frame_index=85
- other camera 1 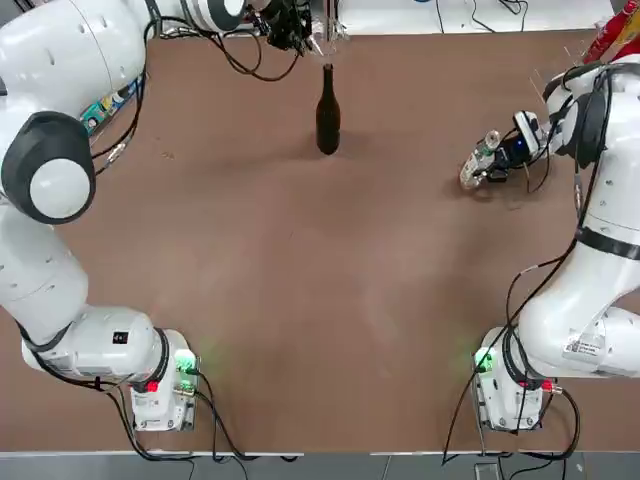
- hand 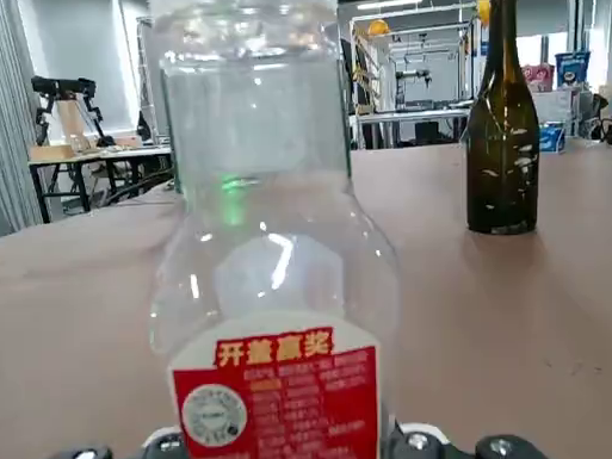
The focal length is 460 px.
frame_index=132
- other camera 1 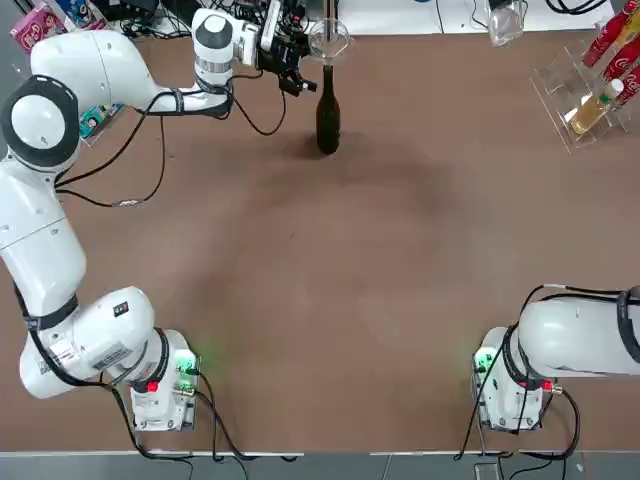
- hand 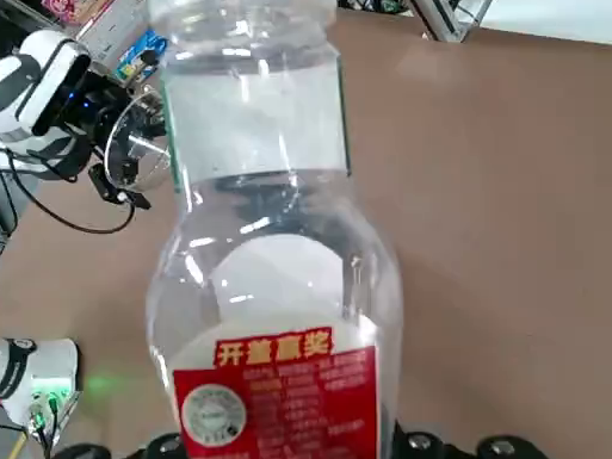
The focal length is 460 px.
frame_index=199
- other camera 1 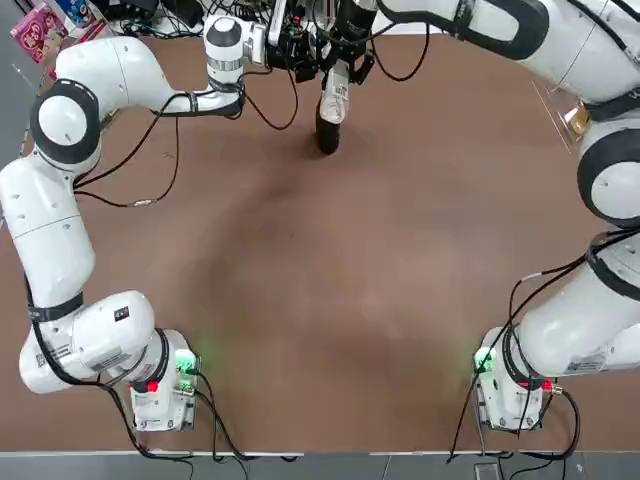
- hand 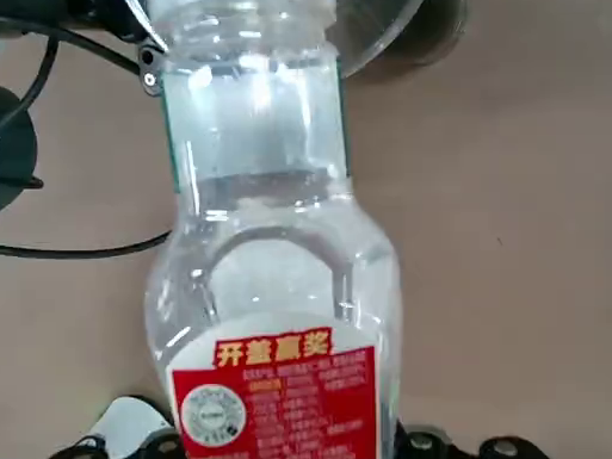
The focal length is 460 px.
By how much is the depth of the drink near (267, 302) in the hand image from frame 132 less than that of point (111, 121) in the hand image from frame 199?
54.9 cm
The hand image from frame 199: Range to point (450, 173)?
Roughly 50.2 cm
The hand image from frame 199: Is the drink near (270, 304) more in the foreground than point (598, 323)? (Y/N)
Y
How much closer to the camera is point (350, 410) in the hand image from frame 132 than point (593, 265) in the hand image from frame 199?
38.3 cm
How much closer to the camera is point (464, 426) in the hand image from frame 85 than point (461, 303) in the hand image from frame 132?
36.9 cm
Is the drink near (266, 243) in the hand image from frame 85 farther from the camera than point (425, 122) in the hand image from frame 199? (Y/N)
N
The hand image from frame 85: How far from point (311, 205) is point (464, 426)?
Roughly 18.8 cm
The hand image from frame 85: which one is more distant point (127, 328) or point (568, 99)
Point (568, 99)
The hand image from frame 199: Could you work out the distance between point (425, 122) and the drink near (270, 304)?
Roughly 44.2 cm
